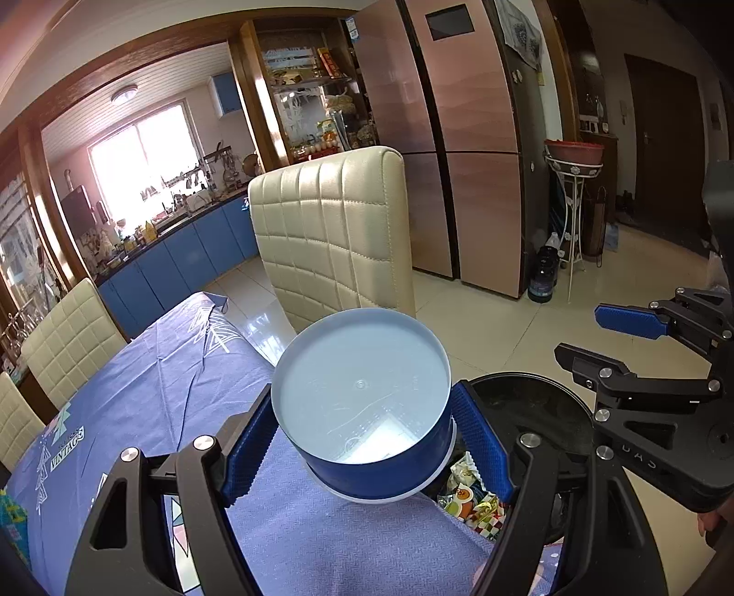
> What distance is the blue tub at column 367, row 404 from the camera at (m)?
0.099 metres
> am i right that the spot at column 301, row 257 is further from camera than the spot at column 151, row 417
yes
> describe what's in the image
A black gripper holds a round blue container beside a table with a blue cloth, with cream chairs, a large fridge and a kitchen with blue cabinets behind.
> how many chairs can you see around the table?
three chairs
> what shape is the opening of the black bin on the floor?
round
